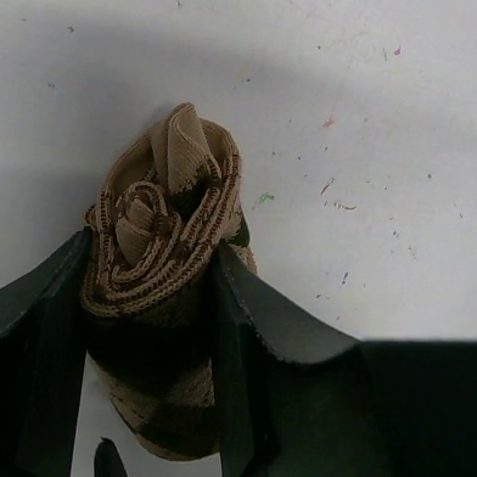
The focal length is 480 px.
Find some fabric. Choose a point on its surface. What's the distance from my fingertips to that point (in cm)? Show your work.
Where the fingertips would meet: at (152, 244), depth ≈ 14.9 cm
Fabric: at (168, 203), depth ≈ 13.7 cm
Forward = object depth − fingertip depth = 13.7 − 14.9 = -1.2 cm
Right of the fingertips ≈ 0.5 cm
Down from the fingertips ≈ -1.3 cm
Total distance = √(forward² + right² + down²) = √((-1.2)² + 0.5² + (-1.3)²) = 1.8 cm
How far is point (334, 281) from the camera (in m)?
0.222
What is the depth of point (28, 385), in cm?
7.6
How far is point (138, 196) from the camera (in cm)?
13.6
